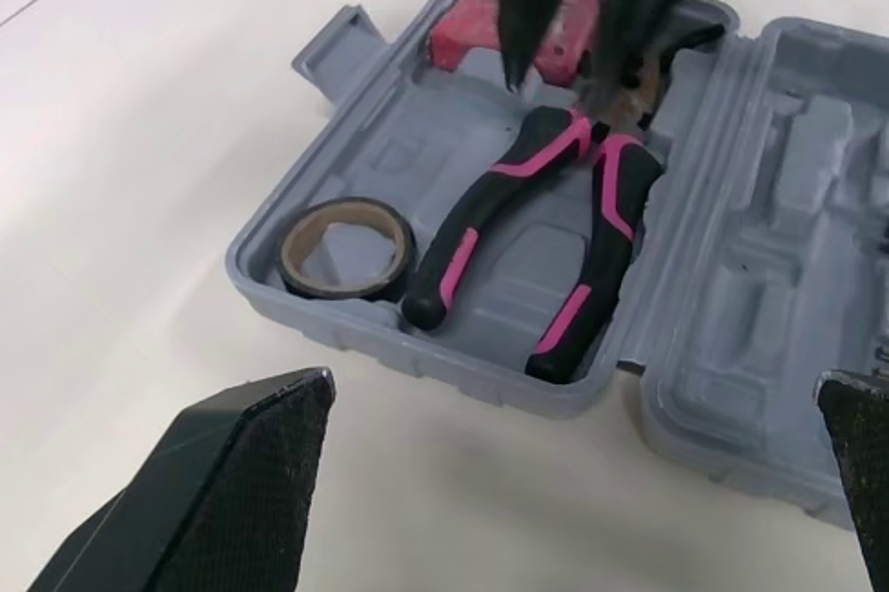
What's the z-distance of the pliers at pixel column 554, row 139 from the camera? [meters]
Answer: 0.241 m
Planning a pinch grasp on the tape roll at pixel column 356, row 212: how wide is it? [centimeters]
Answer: 4.2 cm
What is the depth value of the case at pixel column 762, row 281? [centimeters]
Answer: 22.3 cm
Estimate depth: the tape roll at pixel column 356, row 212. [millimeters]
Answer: 234 mm
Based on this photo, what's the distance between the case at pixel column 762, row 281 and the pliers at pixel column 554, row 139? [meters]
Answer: 0.082 m
